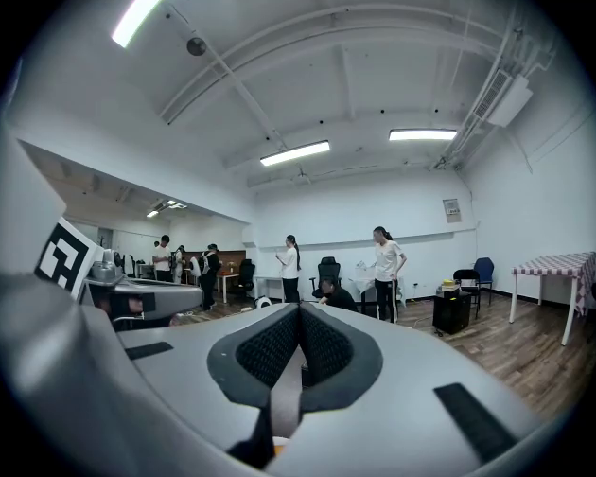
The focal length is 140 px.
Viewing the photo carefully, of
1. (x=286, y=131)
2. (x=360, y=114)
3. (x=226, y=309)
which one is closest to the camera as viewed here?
(x=360, y=114)

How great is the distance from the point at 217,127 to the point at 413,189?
4.70m

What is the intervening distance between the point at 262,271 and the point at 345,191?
324.6 cm

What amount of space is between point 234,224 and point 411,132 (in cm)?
521.2

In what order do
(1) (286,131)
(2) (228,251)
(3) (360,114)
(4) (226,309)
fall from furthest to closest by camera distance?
(2) (228,251) → (4) (226,309) → (1) (286,131) → (3) (360,114)

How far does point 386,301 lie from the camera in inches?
80.10

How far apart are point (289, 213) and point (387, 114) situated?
3.30 metres

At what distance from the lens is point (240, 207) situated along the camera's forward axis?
12.366ft

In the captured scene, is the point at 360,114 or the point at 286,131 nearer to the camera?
the point at 360,114

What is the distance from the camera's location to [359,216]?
335.9 centimetres

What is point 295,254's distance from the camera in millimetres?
3003

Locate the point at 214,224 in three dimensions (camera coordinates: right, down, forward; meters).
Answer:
(-3.224, -0.511, 5.065)

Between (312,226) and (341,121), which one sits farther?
(312,226)

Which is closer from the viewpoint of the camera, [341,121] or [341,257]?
[341,121]

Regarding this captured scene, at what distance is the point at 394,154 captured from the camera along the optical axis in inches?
112.06

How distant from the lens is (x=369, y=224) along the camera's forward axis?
3.26m

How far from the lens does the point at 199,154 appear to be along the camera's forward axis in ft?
8.09

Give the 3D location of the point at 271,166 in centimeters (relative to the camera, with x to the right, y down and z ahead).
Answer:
(-68.1, -188.2, 345.6)

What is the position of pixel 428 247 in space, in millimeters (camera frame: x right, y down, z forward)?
(3083, 240, 2716)

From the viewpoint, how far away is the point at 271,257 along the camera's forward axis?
4.13m

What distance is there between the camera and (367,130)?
2.31 metres

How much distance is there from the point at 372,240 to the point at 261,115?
3.51m

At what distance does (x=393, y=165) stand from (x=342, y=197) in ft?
5.02
